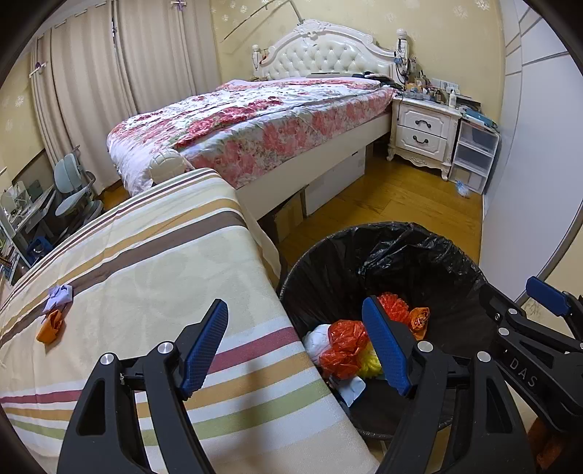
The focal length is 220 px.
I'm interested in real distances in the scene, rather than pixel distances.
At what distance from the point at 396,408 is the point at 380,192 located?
52.59 inches

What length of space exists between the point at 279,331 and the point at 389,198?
1.324 m

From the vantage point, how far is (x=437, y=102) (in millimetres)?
1201

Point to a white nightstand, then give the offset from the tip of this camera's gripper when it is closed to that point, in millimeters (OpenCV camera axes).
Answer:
(422, 131), offset (935, -864, 1155)

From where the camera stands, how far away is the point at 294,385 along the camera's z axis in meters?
0.113

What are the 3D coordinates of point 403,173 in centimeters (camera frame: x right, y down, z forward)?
(82.2, -54.8, 149.0)

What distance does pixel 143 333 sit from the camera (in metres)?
0.137

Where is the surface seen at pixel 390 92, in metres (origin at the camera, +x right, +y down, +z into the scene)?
(0.701, -1.111, 1.239)

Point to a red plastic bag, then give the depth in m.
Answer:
(344, 346), 0.230 m

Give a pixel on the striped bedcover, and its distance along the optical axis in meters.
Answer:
(146, 277), 0.178 meters

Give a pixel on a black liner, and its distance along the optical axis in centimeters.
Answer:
(400, 236), 27.8 centimeters

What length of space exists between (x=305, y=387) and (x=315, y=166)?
98.1 cm

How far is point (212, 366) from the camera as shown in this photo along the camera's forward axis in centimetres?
12.2

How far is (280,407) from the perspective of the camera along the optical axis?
0.103 meters

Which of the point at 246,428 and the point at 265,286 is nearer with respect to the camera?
the point at 246,428

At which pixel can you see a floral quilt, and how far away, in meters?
(273, 120), 0.681 meters

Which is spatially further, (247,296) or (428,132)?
(428,132)

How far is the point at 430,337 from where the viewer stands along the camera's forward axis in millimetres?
257

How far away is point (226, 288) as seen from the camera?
16.7 centimetres

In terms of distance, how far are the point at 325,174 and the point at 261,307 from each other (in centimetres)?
109.7

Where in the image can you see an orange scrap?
[50, 326]

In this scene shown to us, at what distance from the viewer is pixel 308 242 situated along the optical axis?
1082 millimetres

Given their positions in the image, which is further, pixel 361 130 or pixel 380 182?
pixel 380 182
